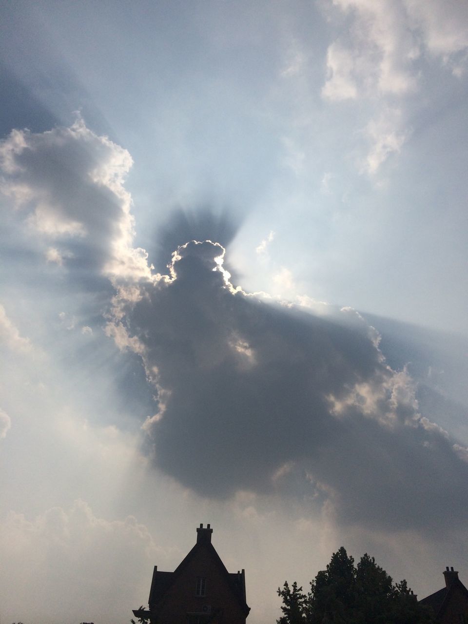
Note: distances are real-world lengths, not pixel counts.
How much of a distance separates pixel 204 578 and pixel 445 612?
25955mm

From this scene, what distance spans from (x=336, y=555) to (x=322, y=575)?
321 cm

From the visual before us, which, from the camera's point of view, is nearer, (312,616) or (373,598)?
(373,598)

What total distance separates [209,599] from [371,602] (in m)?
16.2

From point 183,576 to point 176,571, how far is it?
0.82 m

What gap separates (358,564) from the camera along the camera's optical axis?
52.7 meters

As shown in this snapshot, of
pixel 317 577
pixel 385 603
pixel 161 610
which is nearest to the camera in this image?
pixel 385 603

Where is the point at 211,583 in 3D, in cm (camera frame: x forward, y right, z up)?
(4169, -227, -2718)

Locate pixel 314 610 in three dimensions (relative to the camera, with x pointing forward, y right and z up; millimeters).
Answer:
(43250, 8372, -30983)

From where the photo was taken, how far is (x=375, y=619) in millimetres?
32469

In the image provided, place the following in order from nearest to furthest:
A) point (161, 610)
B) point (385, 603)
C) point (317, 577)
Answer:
point (385, 603)
point (161, 610)
point (317, 577)

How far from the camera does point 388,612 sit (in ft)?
105

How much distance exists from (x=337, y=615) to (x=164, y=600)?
54.4ft

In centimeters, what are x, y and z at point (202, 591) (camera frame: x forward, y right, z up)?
(4131, -316, -2766)

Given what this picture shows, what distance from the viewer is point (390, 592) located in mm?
36469

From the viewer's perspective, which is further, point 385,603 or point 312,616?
point 312,616

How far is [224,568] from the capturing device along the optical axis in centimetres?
4247

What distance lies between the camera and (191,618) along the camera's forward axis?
39844 millimetres

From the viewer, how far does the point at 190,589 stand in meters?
41.2

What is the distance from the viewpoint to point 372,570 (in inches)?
1551

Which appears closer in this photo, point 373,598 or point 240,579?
point 373,598

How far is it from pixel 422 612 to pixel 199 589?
20.9m

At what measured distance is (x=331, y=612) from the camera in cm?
3972
